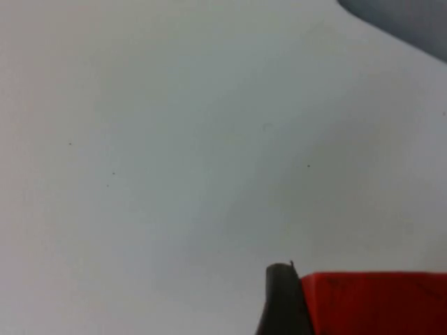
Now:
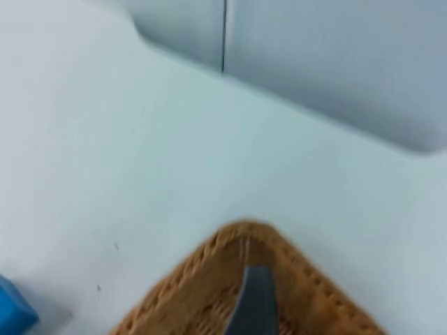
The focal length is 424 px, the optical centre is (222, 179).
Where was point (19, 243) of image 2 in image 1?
out of view
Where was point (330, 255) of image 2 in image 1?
out of view
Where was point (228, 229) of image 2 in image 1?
out of view
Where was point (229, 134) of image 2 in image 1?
out of view
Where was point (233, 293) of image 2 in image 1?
out of view
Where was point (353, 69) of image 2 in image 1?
out of view
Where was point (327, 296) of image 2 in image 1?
out of view
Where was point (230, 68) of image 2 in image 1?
out of view
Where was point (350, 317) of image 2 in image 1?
out of view
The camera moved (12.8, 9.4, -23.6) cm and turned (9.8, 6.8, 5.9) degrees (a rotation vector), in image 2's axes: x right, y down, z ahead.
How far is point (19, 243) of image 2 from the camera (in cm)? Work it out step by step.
In image 1: out of view, so can't triangulate
Depth: about 41.6 cm
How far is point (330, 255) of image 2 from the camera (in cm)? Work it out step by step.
In image 1: out of view, so can't triangulate
Depth: about 41.8 cm
